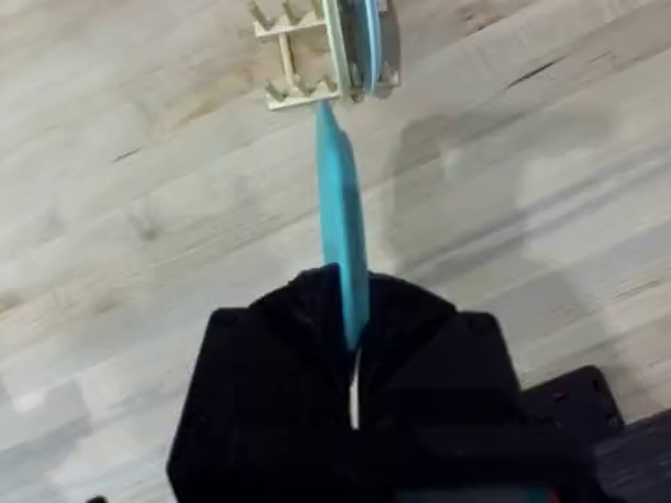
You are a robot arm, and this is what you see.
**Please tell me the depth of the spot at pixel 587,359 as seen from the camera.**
0.490 metres.

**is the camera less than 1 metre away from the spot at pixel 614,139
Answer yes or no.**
Yes.

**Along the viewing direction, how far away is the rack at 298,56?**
0.494 metres.

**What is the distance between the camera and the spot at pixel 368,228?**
0.504 metres.

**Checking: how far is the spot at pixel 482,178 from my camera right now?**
0.486 metres.

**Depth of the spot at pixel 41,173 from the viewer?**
0.538 metres.

